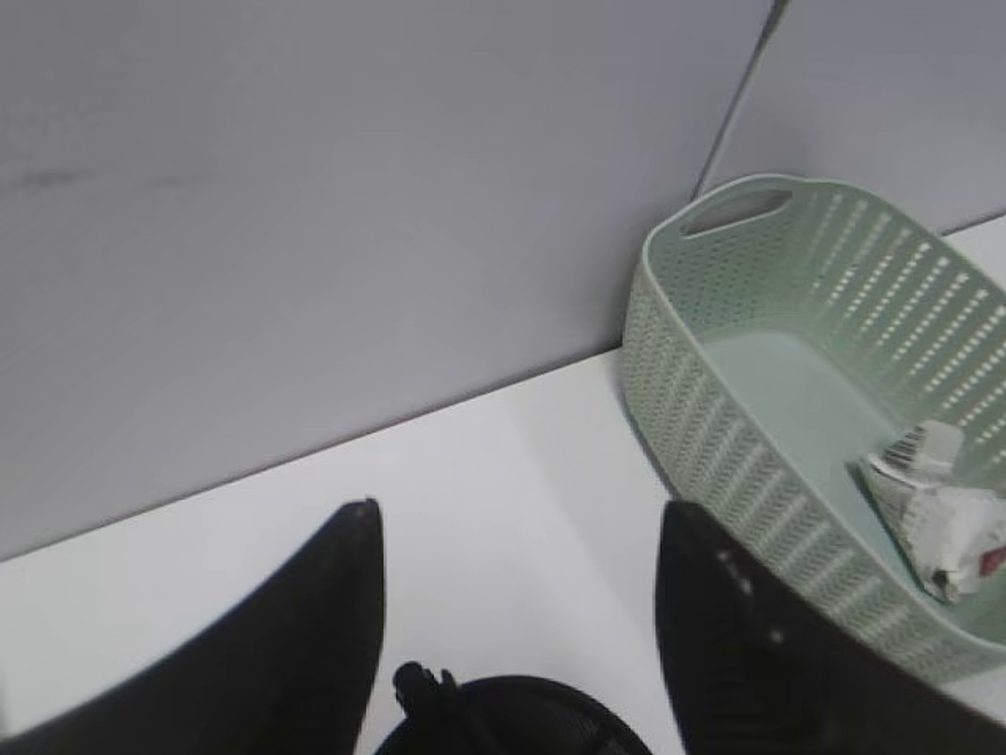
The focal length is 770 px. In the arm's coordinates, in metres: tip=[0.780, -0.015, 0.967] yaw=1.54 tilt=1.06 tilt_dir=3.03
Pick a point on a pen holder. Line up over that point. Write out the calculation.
Pen holder: pixel (519, 725)
Going straight down, the gripper lands at: (460, 720)
Gap right in the picture ≈ 0.017 m
Gap up in the picture ≈ 0.002 m
Picture right, in the arm's axes = (cos(yaw), sin(yaw)) = (cos(1.54), sin(1.54)) = (0.031, 1.000)
Picture up, in the arm's axes = (-sin(yaw), cos(yaw)) = (-1.000, 0.031)
Move = gap right × picture right + gap up × picture up = 0.017 × (0.031, 1.000) + 0.002 × (-1.000, 0.031) = (-0.001, 0.017) m
New position = tip + move = (0.780, -0.015) + (-0.001, 0.017) = (0.779, 0.002) m
Distance to move = √((-0.001)² + 0.017²) = 0.017 m
Lined up before the move (within 0.02 m)? 0.017 < 0.02, so yes
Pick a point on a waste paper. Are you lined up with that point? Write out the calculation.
Waste paper: pixel (936, 504)
Going straight down, the gripper lands at: (460, 720)
Gap right in the picture ≈ 0.207 m
Gap up in the picture ≈ 0.110 m
Picture right, in the arm's axes = (cos(yaw), sin(yaw)) = (cos(1.54), sin(1.54)) = (0.031, 1.000)
Picture up, in the arm's axes = (-sin(yaw), cos(yaw)) = (-1.000, 0.031)
Move = gap right × picture right + gap up × picture up = 0.207 × (0.031, 1.000) + 0.110 × (-1.000, 0.031) = (-0.104, 0.210) m
New position = tip + move = (0.780, -0.015) + (-0.104, 0.210) = (0.676, 0.195) m
Distance to move = √((-0.104)² + 0.210²) = 0.234 m
Lined up (within 0.02 m)? 0.234 ≥ 0.02, so no
